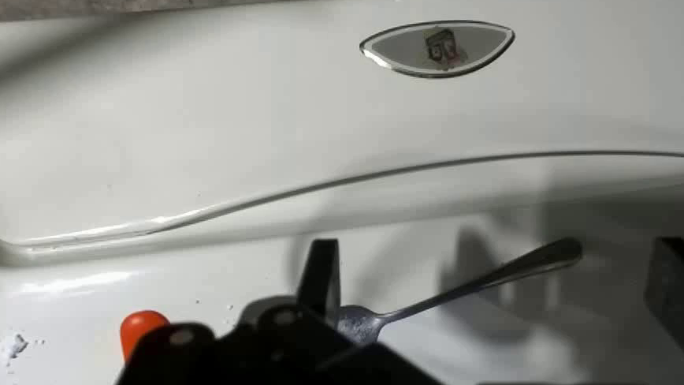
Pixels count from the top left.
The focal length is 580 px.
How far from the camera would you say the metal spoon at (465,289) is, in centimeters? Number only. 33.2
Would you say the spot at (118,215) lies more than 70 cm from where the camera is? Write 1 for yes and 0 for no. 0
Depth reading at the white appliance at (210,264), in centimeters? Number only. 32.0
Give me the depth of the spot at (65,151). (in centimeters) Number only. 33.3
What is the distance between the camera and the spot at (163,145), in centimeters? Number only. 33.4
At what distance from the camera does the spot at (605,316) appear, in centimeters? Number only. 34.4
